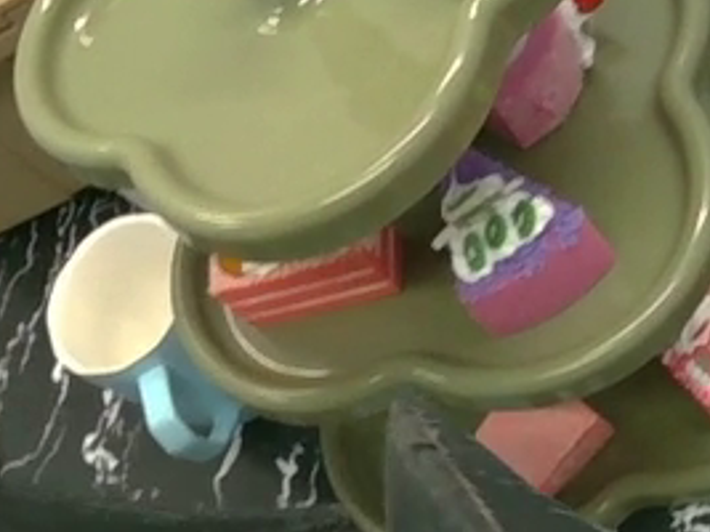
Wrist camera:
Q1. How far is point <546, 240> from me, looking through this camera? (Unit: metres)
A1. 0.380 metres

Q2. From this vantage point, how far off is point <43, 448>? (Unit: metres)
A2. 0.668 metres

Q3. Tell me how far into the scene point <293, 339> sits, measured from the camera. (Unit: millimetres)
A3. 441 millimetres

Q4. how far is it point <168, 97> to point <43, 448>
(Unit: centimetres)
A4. 36.6 centimetres

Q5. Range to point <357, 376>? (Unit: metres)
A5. 0.418 metres

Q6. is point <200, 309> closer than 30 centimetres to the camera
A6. No

